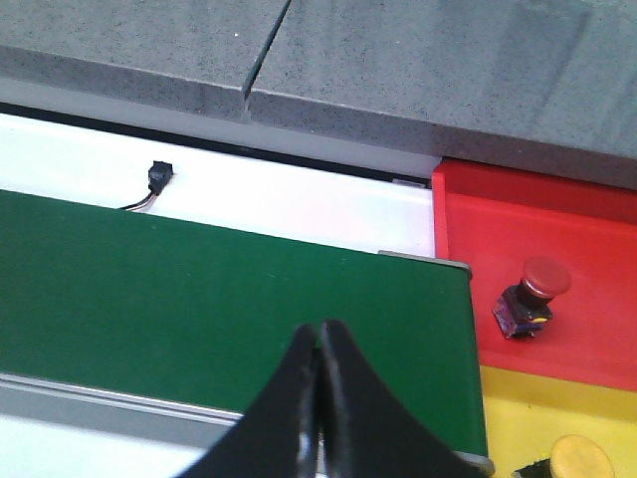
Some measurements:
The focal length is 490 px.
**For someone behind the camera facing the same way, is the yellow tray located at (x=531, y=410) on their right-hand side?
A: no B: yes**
B: yes

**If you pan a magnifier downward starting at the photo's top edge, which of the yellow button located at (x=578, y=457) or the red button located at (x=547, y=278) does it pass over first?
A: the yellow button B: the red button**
B: the red button

